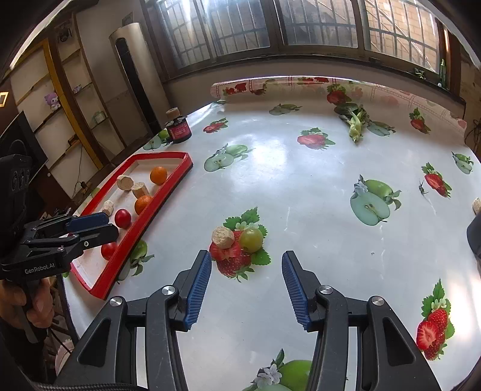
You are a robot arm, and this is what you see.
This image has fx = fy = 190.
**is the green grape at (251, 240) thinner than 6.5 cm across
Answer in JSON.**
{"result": true}

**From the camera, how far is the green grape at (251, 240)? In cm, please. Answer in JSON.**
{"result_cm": 19.1}

